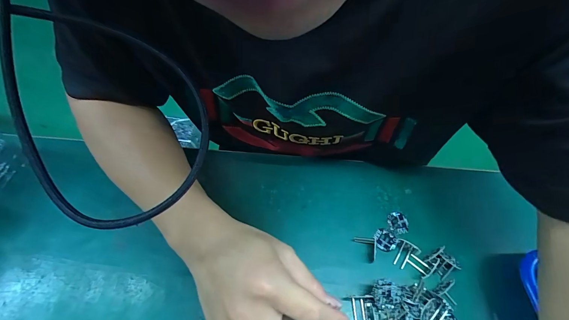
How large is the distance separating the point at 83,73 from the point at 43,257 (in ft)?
0.602

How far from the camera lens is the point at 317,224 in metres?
0.305

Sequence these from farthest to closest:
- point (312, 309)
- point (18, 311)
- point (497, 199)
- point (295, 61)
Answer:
point (497, 199)
point (18, 311)
point (295, 61)
point (312, 309)

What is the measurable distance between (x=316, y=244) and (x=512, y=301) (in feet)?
0.635

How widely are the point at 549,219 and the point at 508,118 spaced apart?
93 mm

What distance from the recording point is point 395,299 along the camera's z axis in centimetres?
25.1

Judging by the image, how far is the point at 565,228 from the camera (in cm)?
20.7

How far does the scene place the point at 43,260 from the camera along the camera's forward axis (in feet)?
0.904

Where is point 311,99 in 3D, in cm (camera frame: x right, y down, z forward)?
(2.3, -5.2, 24.3)

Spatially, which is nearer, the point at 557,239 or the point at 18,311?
the point at 557,239

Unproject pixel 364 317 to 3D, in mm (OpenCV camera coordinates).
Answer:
(74, 146, 263)

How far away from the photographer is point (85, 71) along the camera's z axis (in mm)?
270

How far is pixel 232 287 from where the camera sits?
19.1 centimetres

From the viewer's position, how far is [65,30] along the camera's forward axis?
0.779 ft

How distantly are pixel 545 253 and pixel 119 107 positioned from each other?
1.278 ft

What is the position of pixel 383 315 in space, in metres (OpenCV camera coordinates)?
(0.090, 0.141, 0.258)

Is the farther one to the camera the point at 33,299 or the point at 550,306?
the point at 33,299

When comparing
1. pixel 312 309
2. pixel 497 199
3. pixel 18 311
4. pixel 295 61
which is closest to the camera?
pixel 312 309

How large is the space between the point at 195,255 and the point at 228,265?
0.035m

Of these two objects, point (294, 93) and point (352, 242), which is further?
point (352, 242)

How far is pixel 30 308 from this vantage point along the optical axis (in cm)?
25.7

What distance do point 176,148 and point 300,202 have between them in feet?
0.477

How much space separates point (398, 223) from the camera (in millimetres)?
311
